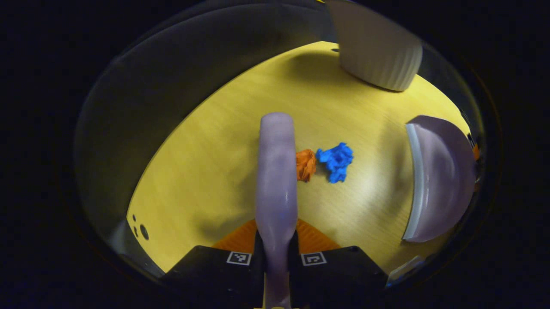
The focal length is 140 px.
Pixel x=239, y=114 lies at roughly 250 millimetres from the camera.
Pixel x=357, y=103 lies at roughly 210 millimetres from the camera.
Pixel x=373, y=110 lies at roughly 199 millimetres from the camera.
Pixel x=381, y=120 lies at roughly 189 millimetres from the camera.
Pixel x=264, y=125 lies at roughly 137 millimetres from the camera.
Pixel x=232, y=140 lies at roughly 230 millimetres from the camera.
